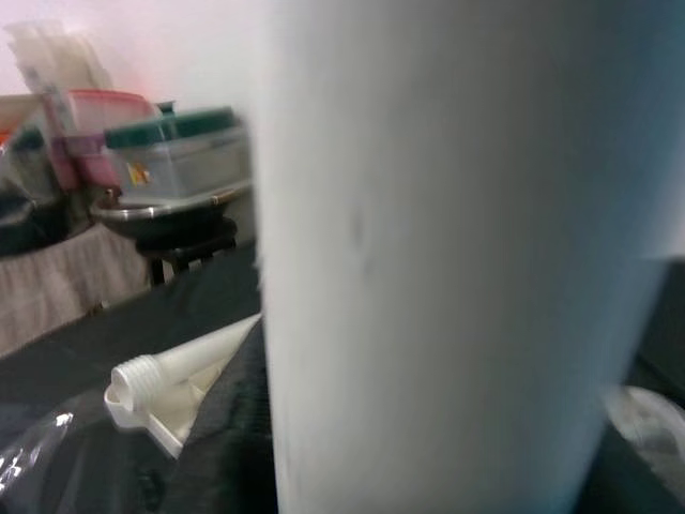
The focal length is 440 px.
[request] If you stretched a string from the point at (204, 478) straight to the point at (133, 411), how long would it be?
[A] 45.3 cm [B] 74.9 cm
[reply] [A]
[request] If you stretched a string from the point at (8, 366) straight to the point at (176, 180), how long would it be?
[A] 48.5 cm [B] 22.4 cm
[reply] [A]
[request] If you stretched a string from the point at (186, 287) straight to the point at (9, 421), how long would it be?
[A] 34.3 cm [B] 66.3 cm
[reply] [A]
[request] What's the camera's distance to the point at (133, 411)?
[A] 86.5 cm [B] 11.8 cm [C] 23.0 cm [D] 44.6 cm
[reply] [D]
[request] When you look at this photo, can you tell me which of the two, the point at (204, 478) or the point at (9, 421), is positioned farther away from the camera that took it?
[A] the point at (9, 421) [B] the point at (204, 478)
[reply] [A]
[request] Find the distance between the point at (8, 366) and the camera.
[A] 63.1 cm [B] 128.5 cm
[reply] [A]
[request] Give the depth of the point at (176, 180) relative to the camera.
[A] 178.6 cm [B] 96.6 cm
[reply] [B]
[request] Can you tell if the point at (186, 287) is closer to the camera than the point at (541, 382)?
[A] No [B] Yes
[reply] [A]
